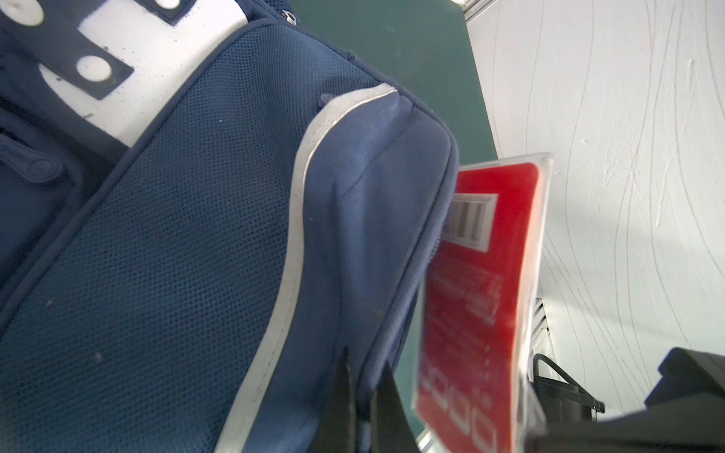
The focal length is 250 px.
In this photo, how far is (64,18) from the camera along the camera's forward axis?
11.1 centimetres

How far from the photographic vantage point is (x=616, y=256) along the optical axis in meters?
0.542

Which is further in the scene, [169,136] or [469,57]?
[469,57]

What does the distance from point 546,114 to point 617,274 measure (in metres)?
0.363

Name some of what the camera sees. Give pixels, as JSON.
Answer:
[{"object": "red book", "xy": [483, 294]}, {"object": "backpack", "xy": [195, 254]}]

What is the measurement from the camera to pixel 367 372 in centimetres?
8.4

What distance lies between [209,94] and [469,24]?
754 millimetres

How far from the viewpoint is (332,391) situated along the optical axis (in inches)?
2.98

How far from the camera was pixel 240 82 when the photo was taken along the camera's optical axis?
0.446 ft

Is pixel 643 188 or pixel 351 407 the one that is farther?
pixel 643 188

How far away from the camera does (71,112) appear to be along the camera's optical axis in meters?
0.116

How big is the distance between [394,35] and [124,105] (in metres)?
0.428

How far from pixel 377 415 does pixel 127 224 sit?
12.3 centimetres

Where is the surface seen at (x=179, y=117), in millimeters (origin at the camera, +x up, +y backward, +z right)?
(48, -125, -89)

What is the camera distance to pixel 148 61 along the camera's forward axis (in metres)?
0.127

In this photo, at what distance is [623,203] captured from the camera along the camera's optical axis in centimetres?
51.1

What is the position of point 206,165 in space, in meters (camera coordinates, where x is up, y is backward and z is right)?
(0.025, -0.122, -0.074)

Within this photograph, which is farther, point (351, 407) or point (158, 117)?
point (158, 117)
